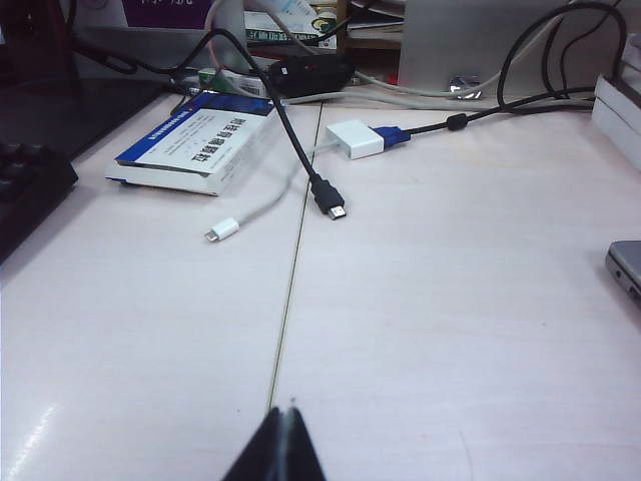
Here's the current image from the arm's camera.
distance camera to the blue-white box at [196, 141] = 17 in
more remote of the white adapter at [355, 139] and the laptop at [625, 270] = The white adapter
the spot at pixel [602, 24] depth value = 21 in
